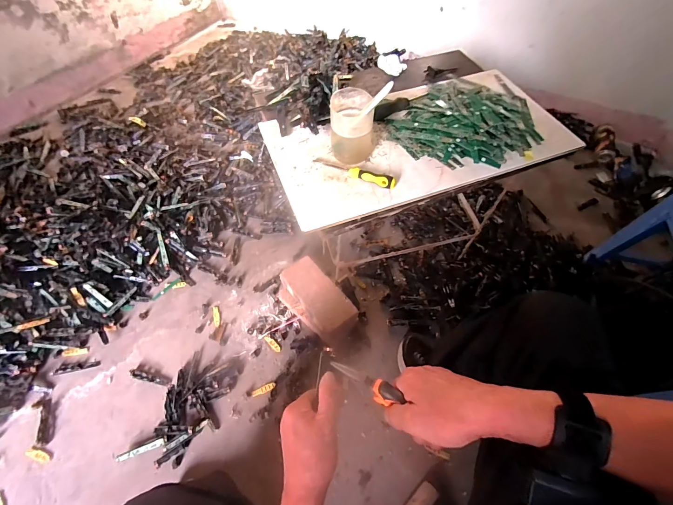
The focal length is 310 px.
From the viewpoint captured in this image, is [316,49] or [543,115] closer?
[543,115]

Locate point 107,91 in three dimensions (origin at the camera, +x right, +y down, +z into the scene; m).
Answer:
(-0.949, -0.669, 1.305)

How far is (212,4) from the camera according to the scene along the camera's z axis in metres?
1.556

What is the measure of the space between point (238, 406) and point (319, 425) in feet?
1.703

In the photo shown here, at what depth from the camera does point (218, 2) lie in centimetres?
156.1

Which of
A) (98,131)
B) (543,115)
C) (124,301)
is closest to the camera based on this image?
(543,115)

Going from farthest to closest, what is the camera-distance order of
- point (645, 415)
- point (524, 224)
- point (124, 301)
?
1. point (524, 224)
2. point (124, 301)
3. point (645, 415)

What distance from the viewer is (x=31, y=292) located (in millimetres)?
783

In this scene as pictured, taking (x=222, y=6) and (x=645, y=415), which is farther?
(x=222, y=6)

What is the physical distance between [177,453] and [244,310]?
1.157 ft

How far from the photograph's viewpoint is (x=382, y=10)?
1350 mm

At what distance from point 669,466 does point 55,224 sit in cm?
115.9

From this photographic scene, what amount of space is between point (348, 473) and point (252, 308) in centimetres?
46.5

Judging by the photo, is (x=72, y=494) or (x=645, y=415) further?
(x=72, y=494)

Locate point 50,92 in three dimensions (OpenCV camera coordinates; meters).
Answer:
(-1.097, -0.614, 1.205)

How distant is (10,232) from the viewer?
0.798 m

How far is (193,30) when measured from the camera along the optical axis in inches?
61.10

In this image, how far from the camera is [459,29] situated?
121.7 cm

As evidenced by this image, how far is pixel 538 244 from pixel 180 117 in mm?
1340

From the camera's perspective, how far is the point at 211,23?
1603 mm

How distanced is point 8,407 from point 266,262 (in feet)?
2.239

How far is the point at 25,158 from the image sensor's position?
1.104m

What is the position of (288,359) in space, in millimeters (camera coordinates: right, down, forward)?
(-125, 279, 822)
